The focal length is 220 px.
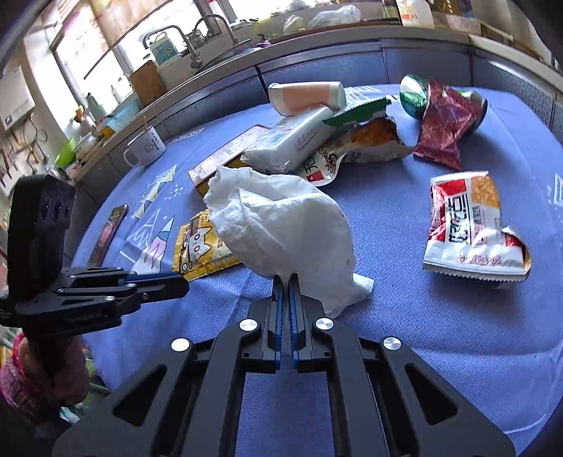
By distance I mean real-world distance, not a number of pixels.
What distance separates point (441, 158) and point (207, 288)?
23.8 centimetres

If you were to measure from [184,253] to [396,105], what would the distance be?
0.339 m

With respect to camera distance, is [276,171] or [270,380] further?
[276,171]

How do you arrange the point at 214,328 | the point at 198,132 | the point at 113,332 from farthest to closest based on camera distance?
1. the point at 198,132
2. the point at 113,332
3. the point at 214,328

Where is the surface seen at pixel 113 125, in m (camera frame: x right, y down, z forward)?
(-1.003, -0.620, 0.875)

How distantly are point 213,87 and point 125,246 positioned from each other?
0.541 meters

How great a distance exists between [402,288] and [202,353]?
11.4 cm

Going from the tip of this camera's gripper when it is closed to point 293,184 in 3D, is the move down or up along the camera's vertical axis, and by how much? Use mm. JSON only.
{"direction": "up", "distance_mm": 64}

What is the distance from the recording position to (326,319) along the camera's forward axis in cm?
7.9

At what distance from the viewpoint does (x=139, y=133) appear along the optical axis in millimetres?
637

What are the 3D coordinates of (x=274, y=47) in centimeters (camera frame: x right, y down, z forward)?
(-2.3, -51.4, 44.8)

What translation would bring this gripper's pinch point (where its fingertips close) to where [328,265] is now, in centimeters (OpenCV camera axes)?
(2.3, -1.7, -1.5)

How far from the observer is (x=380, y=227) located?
145 mm

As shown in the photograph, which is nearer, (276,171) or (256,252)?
(256,252)

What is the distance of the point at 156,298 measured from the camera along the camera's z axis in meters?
0.136

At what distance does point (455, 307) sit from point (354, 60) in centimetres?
67.4

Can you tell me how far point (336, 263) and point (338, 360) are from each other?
0.203 feet

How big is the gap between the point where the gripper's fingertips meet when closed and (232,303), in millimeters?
48

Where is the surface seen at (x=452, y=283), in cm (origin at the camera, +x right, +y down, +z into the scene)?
(10.5, 3.3, 10.1)

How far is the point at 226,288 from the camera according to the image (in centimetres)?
16.1

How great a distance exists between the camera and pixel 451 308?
9.3 cm

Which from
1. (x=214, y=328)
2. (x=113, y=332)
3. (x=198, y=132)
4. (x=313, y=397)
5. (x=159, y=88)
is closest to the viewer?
(x=313, y=397)

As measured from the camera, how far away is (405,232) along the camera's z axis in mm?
135

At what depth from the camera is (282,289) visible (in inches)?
4.18

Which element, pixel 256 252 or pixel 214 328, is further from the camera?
pixel 214 328

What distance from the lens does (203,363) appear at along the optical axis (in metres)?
0.061

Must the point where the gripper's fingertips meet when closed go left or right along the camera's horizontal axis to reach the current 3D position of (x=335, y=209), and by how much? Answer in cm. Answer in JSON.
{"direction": "right", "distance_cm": 2.6}
